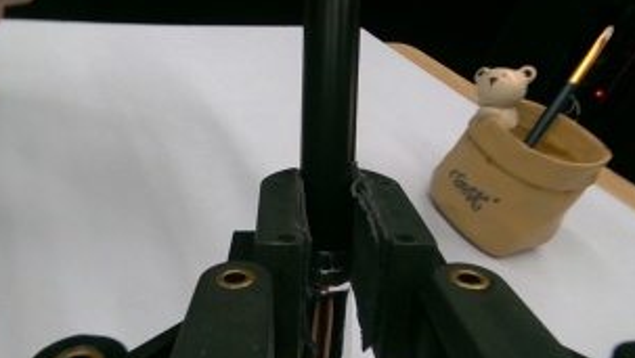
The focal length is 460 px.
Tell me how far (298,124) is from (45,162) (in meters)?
0.189

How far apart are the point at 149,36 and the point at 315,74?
412 mm

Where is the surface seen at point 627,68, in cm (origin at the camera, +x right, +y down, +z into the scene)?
(116.1, -41.6, 179.5)

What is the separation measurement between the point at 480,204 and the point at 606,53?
6.068ft

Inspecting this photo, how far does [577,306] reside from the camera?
0.280 meters

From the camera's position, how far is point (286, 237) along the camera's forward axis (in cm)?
6.8

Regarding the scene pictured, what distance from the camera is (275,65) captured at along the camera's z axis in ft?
1.508

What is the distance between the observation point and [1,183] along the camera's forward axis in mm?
241

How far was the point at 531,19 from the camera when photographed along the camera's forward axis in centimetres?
142.3

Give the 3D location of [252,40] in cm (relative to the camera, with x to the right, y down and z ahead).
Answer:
(-7.2, -15.1, 49.9)

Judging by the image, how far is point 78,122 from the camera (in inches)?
11.92

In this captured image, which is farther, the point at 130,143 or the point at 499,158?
the point at 130,143

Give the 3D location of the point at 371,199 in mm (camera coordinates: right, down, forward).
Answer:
(10, 4, 83)

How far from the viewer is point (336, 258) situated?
88mm

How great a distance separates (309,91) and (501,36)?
5.083 feet

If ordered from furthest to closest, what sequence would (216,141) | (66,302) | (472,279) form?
(216,141), (66,302), (472,279)

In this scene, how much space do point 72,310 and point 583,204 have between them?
37.9 centimetres

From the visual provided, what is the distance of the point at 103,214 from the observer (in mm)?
242

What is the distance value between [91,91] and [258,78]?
149 millimetres

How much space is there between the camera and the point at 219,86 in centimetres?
39.4

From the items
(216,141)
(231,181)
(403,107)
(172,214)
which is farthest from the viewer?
(403,107)

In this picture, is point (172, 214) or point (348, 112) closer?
point (348, 112)

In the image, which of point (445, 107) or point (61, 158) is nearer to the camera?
point (61, 158)
